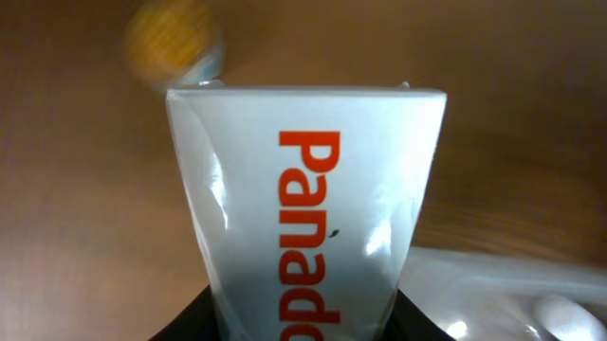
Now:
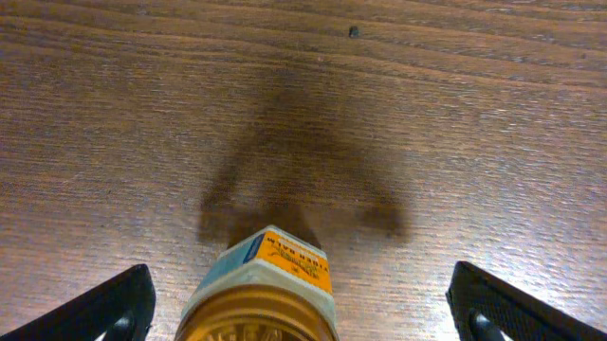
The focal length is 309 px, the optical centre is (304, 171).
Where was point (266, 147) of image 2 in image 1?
out of view
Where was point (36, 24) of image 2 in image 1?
out of view
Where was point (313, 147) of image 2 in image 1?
out of view
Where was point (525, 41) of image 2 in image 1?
out of view
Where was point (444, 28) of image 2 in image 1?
out of view
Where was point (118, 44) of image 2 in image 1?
out of view
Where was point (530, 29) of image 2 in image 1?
out of view
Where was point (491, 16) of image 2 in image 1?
out of view
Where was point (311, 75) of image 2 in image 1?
out of view
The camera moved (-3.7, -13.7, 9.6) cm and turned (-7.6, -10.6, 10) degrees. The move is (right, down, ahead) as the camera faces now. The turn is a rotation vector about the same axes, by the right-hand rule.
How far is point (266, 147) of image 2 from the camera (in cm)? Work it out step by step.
Match in image 1: out of view, so can't triangulate
Depth by eye ~ 10.9 cm
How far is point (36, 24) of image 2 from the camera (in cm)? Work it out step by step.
Match in image 1: out of view, so can't triangulate
Depth by eye ~ 10.6 cm
